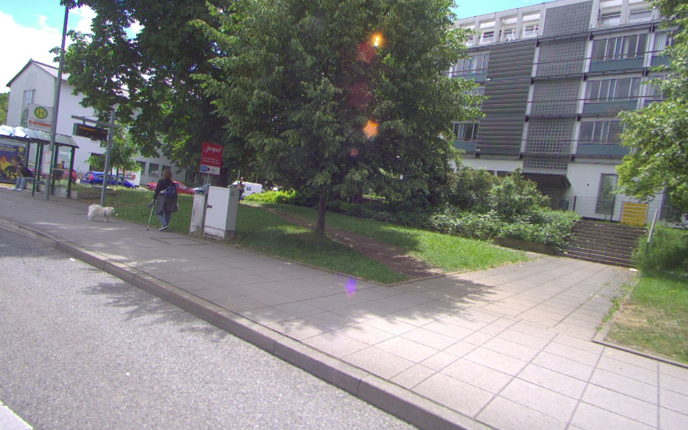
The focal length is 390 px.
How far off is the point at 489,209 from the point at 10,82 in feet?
213

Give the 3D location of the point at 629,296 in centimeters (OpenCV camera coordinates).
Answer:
(627, 172, 857)

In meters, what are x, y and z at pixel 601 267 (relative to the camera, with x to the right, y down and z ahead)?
(9.38, 1.85, 14.20)

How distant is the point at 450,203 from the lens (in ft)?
75.3

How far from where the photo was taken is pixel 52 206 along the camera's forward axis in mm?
13372

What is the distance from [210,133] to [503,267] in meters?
13.6

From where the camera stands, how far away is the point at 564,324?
5.61m

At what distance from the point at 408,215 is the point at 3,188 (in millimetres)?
20144

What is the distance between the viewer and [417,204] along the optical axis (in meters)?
22.3

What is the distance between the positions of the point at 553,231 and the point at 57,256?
664 inches

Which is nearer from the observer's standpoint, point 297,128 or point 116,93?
point 297,128

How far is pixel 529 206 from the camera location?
19696mm

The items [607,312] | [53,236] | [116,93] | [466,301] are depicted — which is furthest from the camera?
[116,93]

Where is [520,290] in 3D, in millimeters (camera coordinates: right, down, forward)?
(3590, 1477, 7956)

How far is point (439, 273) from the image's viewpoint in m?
8.82

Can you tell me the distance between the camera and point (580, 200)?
29.8m

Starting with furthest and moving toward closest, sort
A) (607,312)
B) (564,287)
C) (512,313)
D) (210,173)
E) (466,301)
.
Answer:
1. (210,173)
2. (564,287)
3. (607,312)
4. (466,301)
5. (512,313)

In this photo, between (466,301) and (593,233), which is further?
(593,233)

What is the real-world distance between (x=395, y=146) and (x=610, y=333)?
5.70 metres

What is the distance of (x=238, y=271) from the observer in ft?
21.9

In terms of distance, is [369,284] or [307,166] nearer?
[369,284]

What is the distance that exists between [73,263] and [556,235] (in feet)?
57.2

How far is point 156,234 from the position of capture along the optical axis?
32.3 feet
